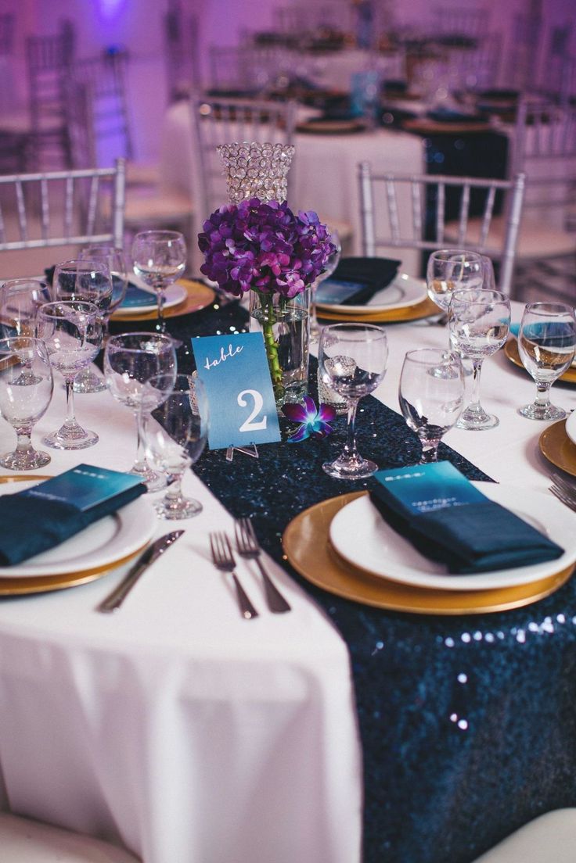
Determine the physical width of the wine glass at (133, 388). Answer in a sentence.
To fit around the wine glass at (133, 388), the fingers should spread 0.07 metres.
What length does the wine glass at (133, 388) have? Answer in a sentence.
The length of the wine glass at (133, 388) is about 0.17 metres.
Report the longest visible dimension of the stemmed glassware at (351, 382). Answer in a sentence.
At full length, the stemmed glassware at (351, 382) measures close to 0.17 metres.
